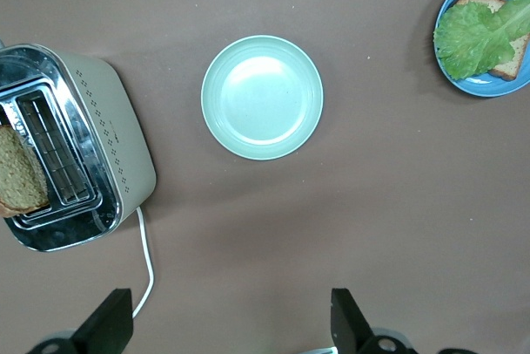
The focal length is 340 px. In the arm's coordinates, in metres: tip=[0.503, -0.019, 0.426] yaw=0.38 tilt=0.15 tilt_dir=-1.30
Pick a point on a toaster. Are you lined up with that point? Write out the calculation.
Toaster: pixel (64, 100)
Where the gripper would land: (251, 144)
Error right in the picture ≈ -0.215 m
Error up in the picture ≈ 0.087 m
Picture right, in the arm's axes = (cos(yaw), sin(yaw)) = (cos(0.38), sin(0.38)) = (0.929, 0.371)
Picture up, in the arm's axes = (-sin(yaw), cos(yaw)) = (-0.371, 0.929)
Move = error right × picture right + error up × picture up = -0.215 × (0.929, 0.371) + 0.087 × (-0.371, 0.929) = (-0.232, 0.001) m
Goal = tip + move = (0.503, -0.019) + (-0.232, 0.001) = (0.271, -0.018) m
Distance to move = √((-0.232)² + 0.001²) = 0.232 m
Lined up (within 0.02 m)? 0.232 ≥ 0.02, so no
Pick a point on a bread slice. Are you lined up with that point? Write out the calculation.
Bread slice: pixel (9, 176)
Where the gripper would land: (251, 144)
Error right in the picture ≈ -0.284 m
Error up in the picture ≈ 0.001 m
Picture right, in the arm's axes = (cos(yaw), sin(yaw)) = (cos(0.38), sin(0.38)) = (0.929, 0.371)
Picture up, in the arm's axes = (-sin(yaw), cos(yaw)) = (-0.371, 0.929)
Move = error right × picture right + error up × picture up = -0.284 × (0.929, 0.371) + 0.001 × (-0.371, 0.929) = (-0.264, -0.104) m
Goal = tip + move = (0.503, -0.019) + (-0.264, -0.104) = (0.239, -0.123) m
Distance to move = √((-0.264)² + (-0.104)²) = 0.284 m
Lined up (within 0.02 m)? 0.284 ≥ 0.02, so no
